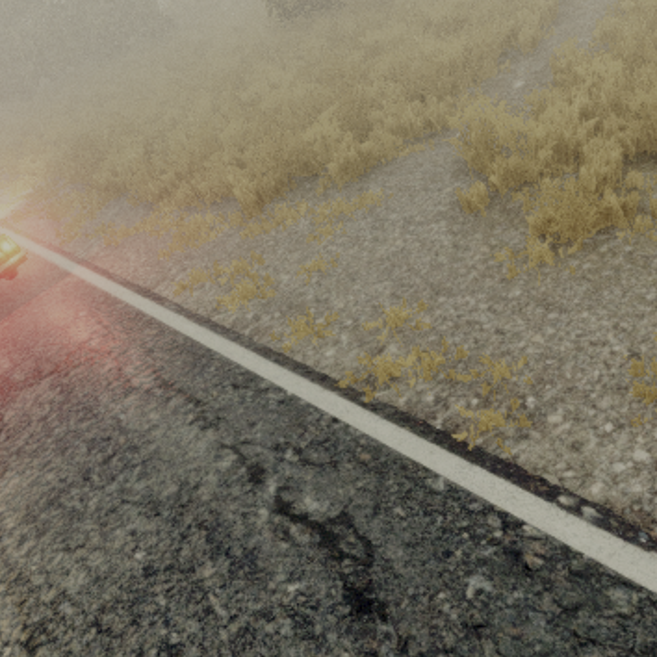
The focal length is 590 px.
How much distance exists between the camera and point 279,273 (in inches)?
259

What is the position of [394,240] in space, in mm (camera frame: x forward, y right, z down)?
(6151, 696, -894)

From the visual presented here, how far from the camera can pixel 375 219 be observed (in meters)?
6.66

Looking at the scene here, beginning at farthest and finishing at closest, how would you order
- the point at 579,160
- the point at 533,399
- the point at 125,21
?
the point at 125,21, the point at 579,160, the point at 533,399

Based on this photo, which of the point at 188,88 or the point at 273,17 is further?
the point at 273,17

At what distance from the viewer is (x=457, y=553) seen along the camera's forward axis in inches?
117

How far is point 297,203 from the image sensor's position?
764 cm

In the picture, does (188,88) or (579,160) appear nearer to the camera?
(579,160)

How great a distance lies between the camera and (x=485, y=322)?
4.59 metres

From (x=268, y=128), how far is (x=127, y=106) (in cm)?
867

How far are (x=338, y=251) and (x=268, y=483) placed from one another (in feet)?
10.4

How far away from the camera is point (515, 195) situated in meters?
5.80

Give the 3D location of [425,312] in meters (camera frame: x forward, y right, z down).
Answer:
(4.99, 0.84, -0.12)

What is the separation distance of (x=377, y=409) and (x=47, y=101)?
26.8 meters

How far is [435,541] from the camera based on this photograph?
10.1 ft

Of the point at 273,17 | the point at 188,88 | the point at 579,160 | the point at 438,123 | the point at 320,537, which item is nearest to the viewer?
the point at 320,537

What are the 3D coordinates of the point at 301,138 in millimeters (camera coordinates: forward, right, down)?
(8427, -345, -2611)

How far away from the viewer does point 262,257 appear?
7.07 meters

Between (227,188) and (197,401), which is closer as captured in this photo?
(197,401)

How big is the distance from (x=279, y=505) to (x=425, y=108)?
7.13 m

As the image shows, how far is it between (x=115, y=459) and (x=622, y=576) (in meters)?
3.70

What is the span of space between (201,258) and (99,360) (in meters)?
2.08

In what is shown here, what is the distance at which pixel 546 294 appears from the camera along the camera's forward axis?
4.55 meters
